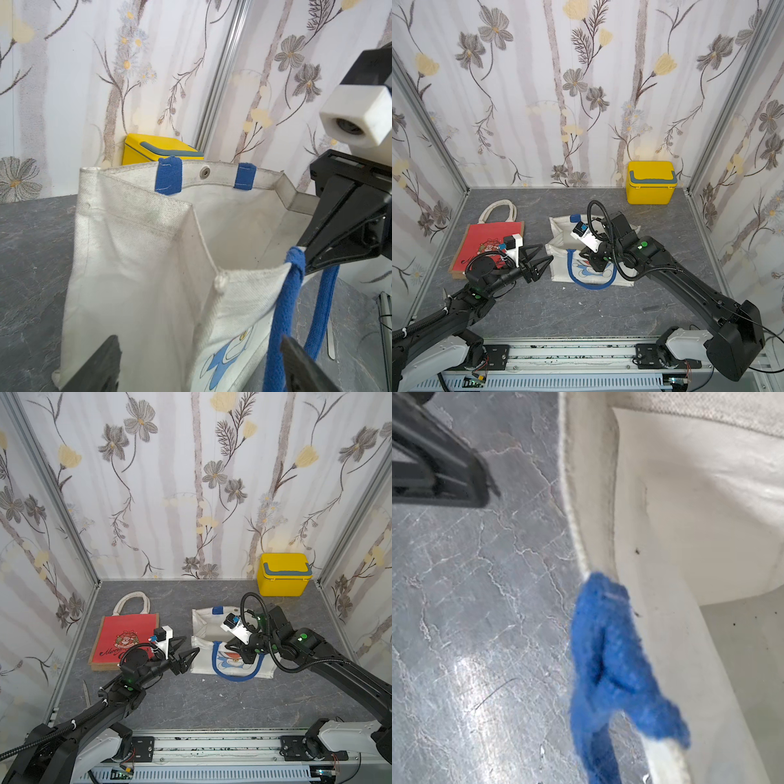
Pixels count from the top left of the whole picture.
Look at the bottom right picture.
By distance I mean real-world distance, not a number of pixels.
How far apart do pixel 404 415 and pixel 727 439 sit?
0.09 m

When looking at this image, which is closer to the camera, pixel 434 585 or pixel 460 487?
pixel 460 487

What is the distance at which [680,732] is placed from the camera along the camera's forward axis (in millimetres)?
90

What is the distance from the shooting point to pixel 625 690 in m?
0.10

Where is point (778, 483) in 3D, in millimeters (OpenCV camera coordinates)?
(72, -36, 162)

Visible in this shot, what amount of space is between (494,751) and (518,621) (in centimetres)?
8.3

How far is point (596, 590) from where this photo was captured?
10.4cm

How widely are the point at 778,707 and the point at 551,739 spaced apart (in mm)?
150

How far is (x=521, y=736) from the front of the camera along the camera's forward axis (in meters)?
0.33

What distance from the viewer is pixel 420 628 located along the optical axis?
0.37 metres

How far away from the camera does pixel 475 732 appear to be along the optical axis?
1.101 feet

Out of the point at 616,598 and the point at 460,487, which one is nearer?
the point at 616,598

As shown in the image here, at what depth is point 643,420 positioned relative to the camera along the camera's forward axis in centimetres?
14.6

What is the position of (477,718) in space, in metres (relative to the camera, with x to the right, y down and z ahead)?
(-0.070, 0.081, 0.338)

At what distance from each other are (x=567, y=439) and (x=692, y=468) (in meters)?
0.07

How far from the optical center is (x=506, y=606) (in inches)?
14.18

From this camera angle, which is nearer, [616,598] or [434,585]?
[616,598]
